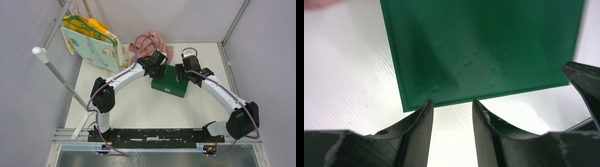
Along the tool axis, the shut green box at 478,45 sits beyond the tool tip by 2.2 inches.
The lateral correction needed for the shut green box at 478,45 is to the right.
